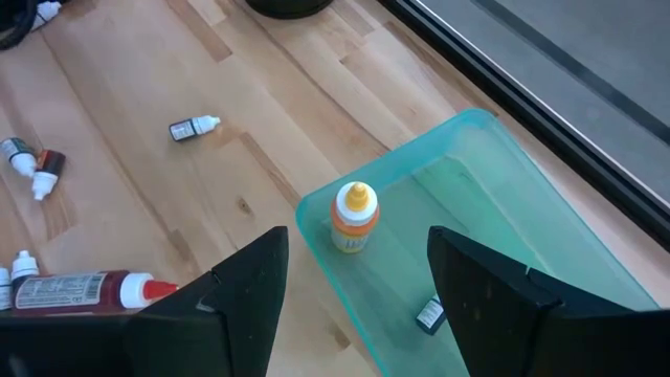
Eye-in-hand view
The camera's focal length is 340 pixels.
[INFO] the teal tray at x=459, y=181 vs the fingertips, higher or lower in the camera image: higher
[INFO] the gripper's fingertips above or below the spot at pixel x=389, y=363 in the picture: above
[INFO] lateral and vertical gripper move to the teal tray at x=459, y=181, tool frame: right: 11.2 cm, then down: 5.7 cm
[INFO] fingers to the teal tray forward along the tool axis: 22.2 cm
